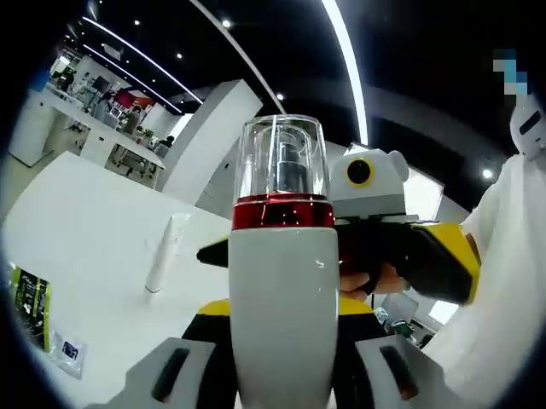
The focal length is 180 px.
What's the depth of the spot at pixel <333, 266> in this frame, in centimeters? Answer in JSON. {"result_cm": 6.2}
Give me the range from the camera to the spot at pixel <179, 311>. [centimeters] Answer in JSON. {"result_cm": 27.2}
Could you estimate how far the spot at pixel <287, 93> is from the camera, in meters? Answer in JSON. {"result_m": 2.511}
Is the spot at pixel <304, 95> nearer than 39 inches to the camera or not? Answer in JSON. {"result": false}
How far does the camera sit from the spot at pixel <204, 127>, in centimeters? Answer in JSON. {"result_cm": 223.8}
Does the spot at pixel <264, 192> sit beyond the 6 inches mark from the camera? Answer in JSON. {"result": false}
